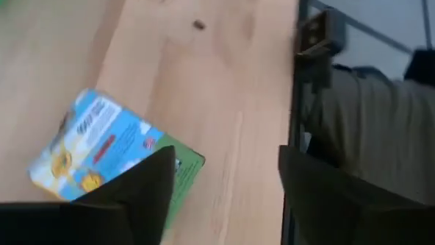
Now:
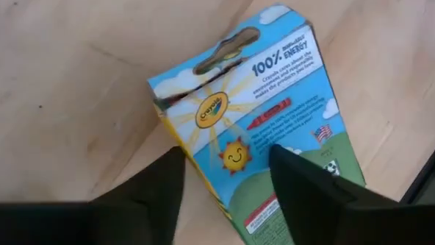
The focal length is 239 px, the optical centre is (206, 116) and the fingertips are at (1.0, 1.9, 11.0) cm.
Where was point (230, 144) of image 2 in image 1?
[84, 177]
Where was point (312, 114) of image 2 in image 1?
[133, 136]
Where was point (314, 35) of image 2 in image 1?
[109, 97]
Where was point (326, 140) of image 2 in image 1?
[154, 146]
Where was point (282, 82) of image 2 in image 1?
[101, 128]
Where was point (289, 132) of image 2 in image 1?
[124, 153]
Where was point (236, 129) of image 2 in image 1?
[84, 167]
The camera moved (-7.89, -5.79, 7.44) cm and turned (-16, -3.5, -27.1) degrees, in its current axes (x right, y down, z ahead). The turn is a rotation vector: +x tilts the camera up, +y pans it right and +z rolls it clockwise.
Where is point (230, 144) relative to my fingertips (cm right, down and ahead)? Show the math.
Same point in image 1: (84, 177)
Lens distortion: small
With the camera's turn undone = (84, 177) rotated by (16, 3.5, 27.1) degrees = (103, 54)
Parallax in x = 103 − 230 = -127 px
Pixels from centre = 103 − 206 = -103 px
Depth = (focal length × move right − pixels from centre × move ahead) ÷ parallax = (239 × (-7.89) − (-103) × 7.44) ÷ (-127) = (-1885.71 − (-766.32)) ÷ (-127) = -1119.39 ÷ (-127) = 8.8 cm
Right of the camera = (x − centre x) × depth ÷ focal length = (230 − 206) × 8.8 ÷ 239 = 0.9 cm
Down from the camera = (y − centre y) × depth ÷ focal length = (144 − 116) × 8.8 ÷ 239 = 1.0 cm
Offset = (right, down, depth) − fingertips = (0.9, 1.0, 8.8) − (1.0, 1.9, 11.0) = (-0.1, -0.9, -2.2) cm
Between the fingers? maybe
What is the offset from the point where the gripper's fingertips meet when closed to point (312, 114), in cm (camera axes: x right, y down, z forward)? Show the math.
Same point in image 1: (133, 136)
Lens distortion: small
With the camera's turn undone = (133, 136) rotated by (16, 3.5, 27.1) degrees = (161, 38)
Parallax in x = 161 − 312 = -151 px
Pixels from centre = 161 − 206 = -45 px
Depth = (focal length × move right − pixels from centre × move ahead) ÷ parallax = (239 × (-7.89) − (-45) × 7.44) ÷ (-151) = (-1885.71 − (-334.8)) ÷ (-151) = -1550.91 ÷ (-151) = 10.3 cm
Right of the camera = (x − centre x) × depth ÷ focal length = (312 − 206) × 10.3 ÷ 239 = 4.6 cm
Down from the camera = (y − centre y) × depth ÷ focal length = (114 − 116) × 10.3 ÷ 239 = -0.1 cm
Offset = (right, down, depth) − fingertips = (4.6, -0.1, 10.3) − (1.0, 1.9, 11.0) = (3.6, -2.0, -0.7) cm
Between the fingers? no
